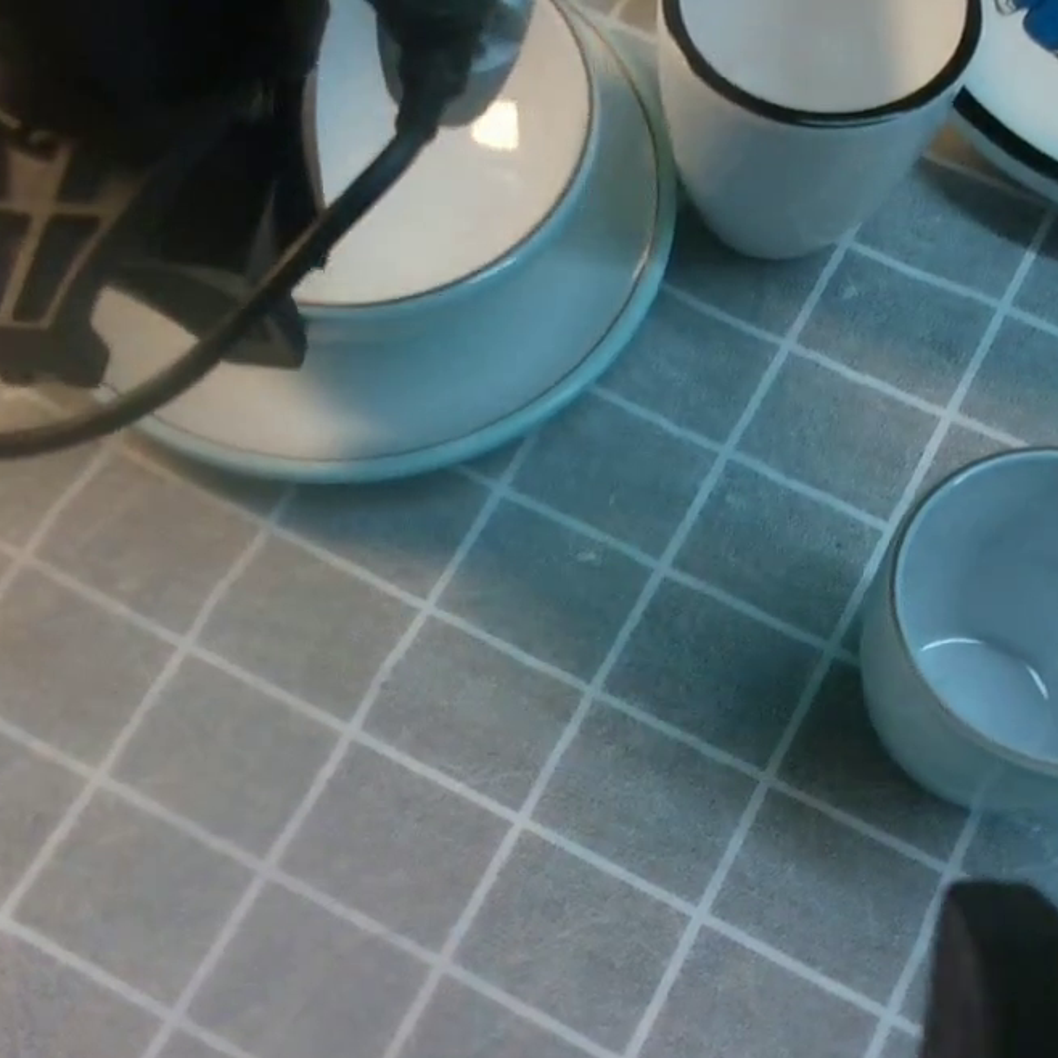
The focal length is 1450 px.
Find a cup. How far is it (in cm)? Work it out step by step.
Location: (807, 86)
Opposite edges: (669, 129), (936, 129)
Apparent size = 936 - 669 = 267 px
Actual size ≈ 6.6 cm
Distance from the camera = focal length * actual size / apparent size = 1450 * 6.6 / 267 = 35.8 cm
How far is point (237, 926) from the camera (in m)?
0.346
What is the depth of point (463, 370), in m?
0.389
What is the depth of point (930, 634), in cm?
37.1
